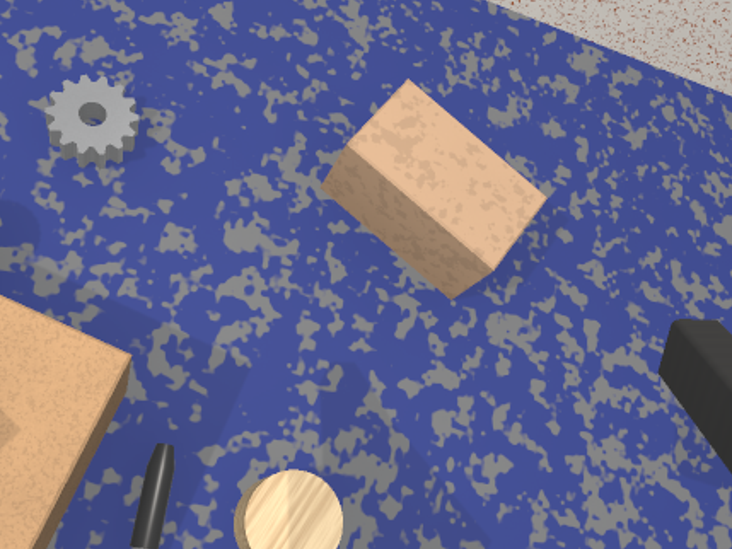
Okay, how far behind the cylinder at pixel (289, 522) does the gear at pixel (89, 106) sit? About 3.5 cm
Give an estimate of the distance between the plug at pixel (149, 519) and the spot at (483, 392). About 12.1 cm
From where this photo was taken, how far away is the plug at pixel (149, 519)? About 21.5 cm
